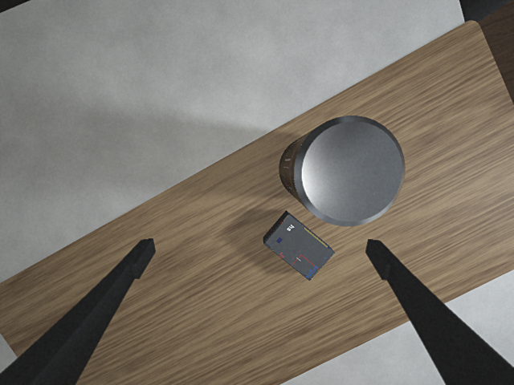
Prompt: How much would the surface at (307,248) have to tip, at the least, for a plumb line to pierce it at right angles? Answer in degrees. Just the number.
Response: 0

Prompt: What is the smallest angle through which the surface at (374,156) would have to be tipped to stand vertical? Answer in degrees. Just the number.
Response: 90

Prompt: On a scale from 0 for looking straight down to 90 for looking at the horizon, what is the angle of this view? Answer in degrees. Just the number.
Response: 6

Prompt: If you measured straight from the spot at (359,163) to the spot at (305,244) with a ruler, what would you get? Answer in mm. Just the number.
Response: 127

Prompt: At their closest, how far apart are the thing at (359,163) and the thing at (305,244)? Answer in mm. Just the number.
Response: 18

